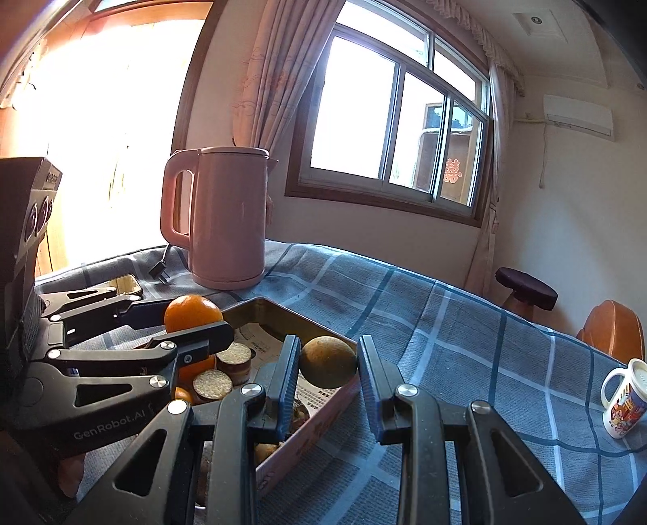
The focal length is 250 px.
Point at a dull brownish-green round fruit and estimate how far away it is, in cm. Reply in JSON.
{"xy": [326, 362], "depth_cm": 10.8}
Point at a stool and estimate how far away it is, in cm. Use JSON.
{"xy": [529, 294], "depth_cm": 140.1}
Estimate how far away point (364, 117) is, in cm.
120.2
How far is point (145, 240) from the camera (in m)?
1.119
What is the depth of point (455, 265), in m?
1.975
